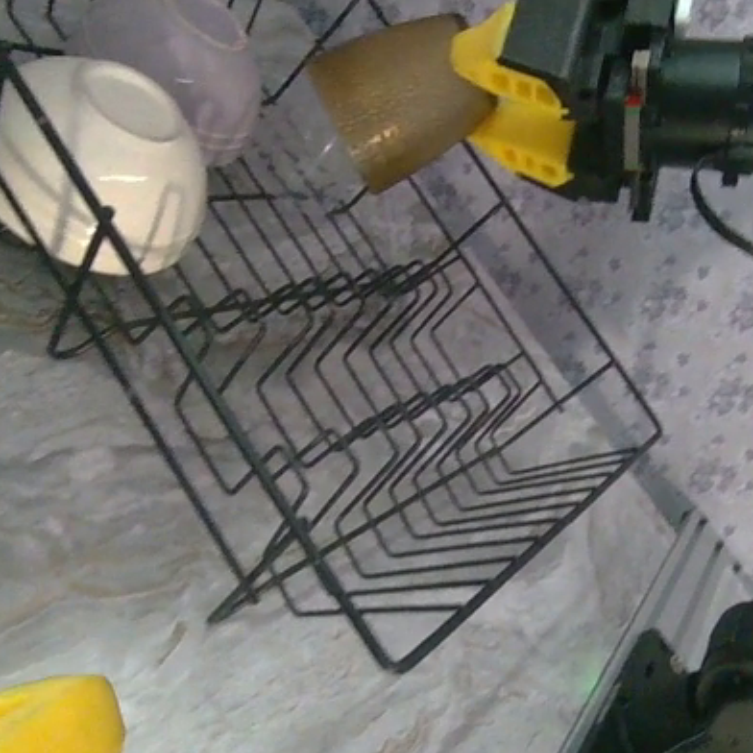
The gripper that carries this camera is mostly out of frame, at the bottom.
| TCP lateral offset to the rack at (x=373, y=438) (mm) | left: 78 |
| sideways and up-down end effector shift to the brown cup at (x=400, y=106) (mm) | left: 45 / up: 59 |
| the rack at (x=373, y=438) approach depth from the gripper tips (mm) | 378 |
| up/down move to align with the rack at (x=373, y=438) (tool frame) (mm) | down: 145 |
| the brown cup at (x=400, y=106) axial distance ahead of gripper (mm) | 321 |
